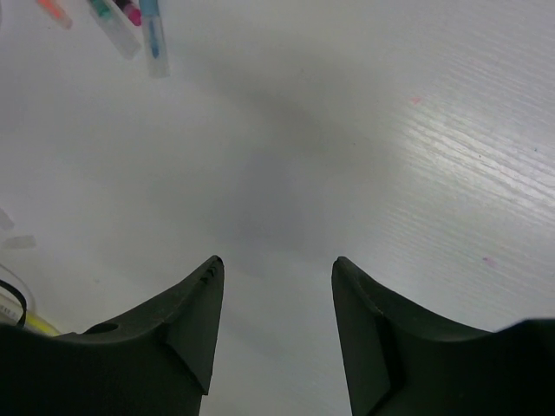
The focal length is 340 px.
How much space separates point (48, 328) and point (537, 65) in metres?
0.438

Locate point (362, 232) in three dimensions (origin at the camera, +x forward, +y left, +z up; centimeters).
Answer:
(22.8, -5.4, -1.5)

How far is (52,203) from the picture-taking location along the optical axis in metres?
0.292

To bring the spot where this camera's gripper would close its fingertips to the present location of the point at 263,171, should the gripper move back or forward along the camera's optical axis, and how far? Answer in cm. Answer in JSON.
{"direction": "forward", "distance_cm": 8.7}

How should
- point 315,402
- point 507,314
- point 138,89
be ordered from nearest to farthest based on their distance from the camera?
1. point 507,314
2. point 138,89
3. point 315,402

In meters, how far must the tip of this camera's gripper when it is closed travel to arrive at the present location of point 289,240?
0.095

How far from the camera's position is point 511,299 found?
214mm

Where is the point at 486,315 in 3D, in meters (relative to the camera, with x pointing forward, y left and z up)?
(0.220, -0.134, -0.069)

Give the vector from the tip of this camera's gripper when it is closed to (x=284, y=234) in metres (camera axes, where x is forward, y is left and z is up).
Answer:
(0.094, -0.004, 0.006)

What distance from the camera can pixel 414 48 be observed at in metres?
0.194

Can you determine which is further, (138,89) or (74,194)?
(74,194)

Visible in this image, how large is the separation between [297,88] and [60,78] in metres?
0.187

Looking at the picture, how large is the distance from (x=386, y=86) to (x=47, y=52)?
251 mm

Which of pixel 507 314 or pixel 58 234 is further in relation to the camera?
pixel 58 234

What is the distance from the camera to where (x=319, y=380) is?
0.265 meters

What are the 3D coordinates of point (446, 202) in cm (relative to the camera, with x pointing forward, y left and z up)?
(21.0, -10.2, 0.5)

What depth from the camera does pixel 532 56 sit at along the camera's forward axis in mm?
181

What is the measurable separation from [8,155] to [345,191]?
0.289 meters

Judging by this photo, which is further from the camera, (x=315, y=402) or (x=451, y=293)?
(x=315, y=402)

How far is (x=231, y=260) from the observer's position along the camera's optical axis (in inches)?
10.21

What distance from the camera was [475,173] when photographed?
0.661 ft

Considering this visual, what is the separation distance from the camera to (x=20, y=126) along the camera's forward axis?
28.0 centimetres

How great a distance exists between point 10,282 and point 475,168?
1.353 feet

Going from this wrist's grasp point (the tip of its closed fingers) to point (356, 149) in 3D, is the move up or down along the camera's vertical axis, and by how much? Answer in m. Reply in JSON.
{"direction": "up", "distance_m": 0.062}

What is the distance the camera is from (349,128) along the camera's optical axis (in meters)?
0.214

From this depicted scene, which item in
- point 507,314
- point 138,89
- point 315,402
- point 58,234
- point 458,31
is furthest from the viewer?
point 58,234

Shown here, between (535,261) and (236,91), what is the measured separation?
8.50 inches
